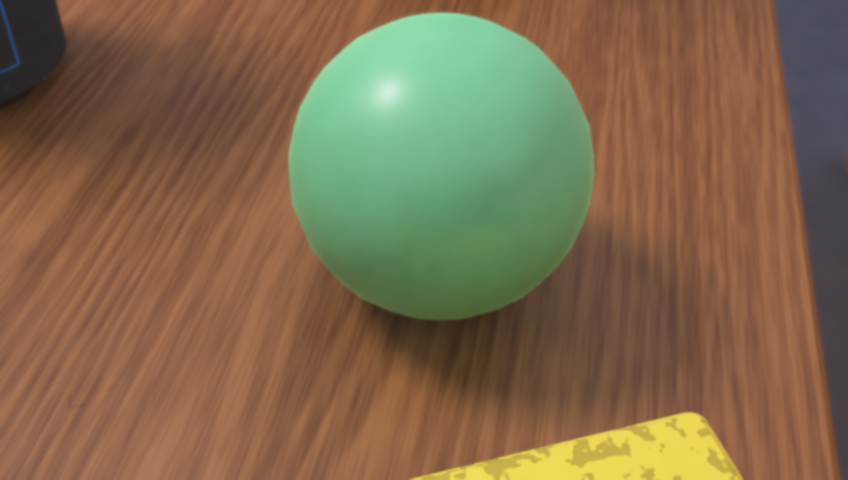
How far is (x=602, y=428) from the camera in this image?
21.1 centimetres

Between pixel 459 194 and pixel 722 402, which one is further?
pixel 722 402

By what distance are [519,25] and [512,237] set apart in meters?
0.155

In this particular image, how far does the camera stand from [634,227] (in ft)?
0.850

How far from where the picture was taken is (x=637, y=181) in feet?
0.896

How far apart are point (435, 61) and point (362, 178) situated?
0.027 meters

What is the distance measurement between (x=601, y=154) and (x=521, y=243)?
93 millimetres

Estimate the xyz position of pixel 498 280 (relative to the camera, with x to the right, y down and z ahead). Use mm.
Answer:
(15, 8, 202)

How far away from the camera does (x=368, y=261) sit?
20.0cm

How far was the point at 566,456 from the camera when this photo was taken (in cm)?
17.7

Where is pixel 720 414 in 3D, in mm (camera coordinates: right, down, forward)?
(63, 37, 215)

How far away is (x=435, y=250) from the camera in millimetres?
194

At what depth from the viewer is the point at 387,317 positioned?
0.234m

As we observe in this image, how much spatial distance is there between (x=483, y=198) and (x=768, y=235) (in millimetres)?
102

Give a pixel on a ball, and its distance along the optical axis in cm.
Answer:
[441,166], 18.9 cm

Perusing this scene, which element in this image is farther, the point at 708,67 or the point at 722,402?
the point at 708,67

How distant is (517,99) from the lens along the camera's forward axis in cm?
19.4
